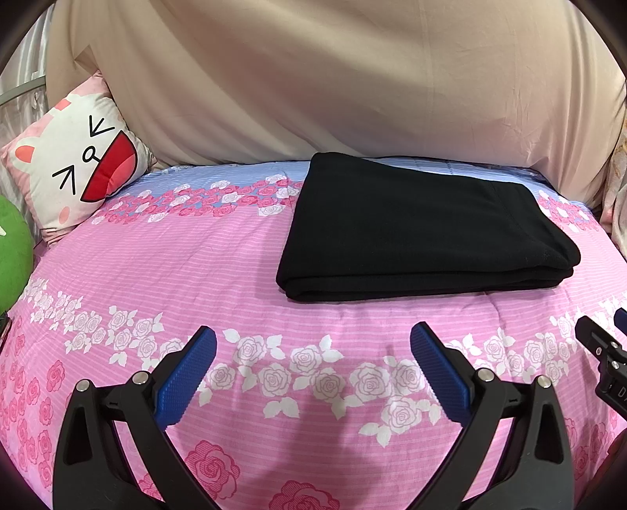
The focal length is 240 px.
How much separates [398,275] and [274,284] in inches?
4.21

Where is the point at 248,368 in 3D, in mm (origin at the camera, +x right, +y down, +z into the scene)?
(-44, 78, 148)

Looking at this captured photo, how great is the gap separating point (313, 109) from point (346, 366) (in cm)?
38.9

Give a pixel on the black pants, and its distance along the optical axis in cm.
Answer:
[419, 232], 19.8 cm

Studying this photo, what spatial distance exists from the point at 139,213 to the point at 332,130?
0.39 m

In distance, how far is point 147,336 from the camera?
0.16 metres

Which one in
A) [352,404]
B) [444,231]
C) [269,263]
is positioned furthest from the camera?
[269,263]

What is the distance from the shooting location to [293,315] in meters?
0.18

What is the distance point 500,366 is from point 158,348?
10.65 inches

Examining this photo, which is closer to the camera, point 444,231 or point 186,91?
point 444,231

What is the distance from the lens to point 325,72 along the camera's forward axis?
291 millimetres

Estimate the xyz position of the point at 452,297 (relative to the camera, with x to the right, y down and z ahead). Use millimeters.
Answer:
(124, 37, 188)

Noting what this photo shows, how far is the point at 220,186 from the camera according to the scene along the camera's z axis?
0.41m

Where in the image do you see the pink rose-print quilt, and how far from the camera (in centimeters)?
(196, 267), 23.5 centimeters

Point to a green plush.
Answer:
(13, 251)

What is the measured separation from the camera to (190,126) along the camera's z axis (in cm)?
41.5

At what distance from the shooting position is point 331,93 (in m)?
0.32

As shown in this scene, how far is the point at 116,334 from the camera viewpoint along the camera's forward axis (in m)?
0.16

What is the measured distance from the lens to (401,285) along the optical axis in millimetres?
176

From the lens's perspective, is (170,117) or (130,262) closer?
(130,262)

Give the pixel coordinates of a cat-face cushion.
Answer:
(82, 165)
